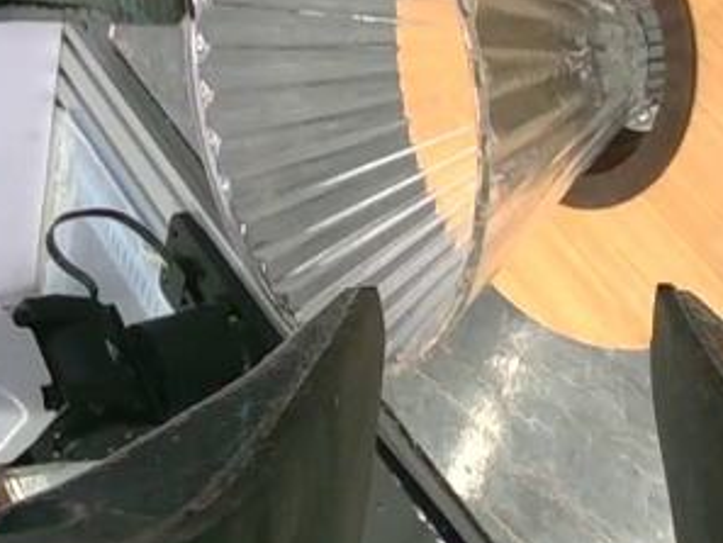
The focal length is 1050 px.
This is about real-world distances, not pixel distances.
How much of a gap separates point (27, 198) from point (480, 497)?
56.4 cm

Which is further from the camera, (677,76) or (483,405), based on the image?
(483,405)

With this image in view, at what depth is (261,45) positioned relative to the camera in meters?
0.205

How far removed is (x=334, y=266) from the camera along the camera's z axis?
21.0cm

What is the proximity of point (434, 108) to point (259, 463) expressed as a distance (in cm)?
13.7

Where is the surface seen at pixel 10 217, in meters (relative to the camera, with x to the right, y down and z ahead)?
(-0.289, -0.047, 0.937)

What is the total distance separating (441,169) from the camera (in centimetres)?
21.6

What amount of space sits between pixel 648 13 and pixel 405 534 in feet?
1.393

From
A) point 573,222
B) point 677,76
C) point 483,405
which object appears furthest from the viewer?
point 483,405

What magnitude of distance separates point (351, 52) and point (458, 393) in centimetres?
31.9

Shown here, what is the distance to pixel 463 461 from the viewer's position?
518mm

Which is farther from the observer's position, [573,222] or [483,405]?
[483,405]

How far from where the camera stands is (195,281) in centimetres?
69.8

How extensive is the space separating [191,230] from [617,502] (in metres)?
0.366

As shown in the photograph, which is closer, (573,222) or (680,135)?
(680,135)

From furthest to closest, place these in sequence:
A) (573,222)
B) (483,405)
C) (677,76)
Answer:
(483,405), (573,222), (677,76)

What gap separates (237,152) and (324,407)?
11.3 cm

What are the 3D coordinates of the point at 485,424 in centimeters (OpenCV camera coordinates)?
(6.0, 7.2, 49.7)

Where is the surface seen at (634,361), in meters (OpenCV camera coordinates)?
(0.108, 0.036, 0.408)

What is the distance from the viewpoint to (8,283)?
38.71 inches

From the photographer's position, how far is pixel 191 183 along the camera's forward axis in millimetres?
704

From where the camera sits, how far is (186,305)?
704 mm

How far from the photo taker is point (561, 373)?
445 millimetres
